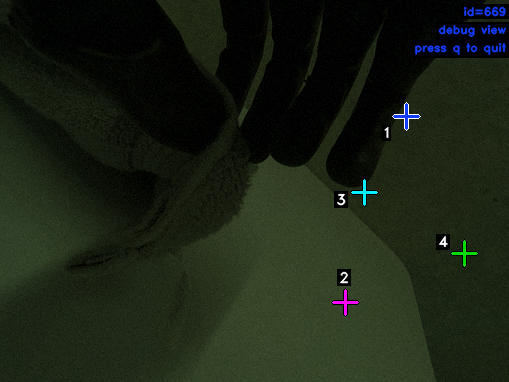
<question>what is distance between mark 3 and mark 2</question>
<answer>The estimated distance from mark 2 to mark 3 is 334 mm.</answer>
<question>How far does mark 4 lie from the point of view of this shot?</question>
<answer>From where the picture was taken, mark 4 is about 629 mm away.</answer>
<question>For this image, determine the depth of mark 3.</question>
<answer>Along the camera's viewing axis, mark 3 is 663 mm out.</answer>
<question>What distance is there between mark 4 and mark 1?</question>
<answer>The estimated distance from mark 1 to mark 4 is 303 mm.</answer>
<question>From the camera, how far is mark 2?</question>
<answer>Relative to the camera, mark 2 sits at a depth of 382 mm.</answer>
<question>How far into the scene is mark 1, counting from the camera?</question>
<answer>Mark 1 is at a depth of 598 mm.</answer>
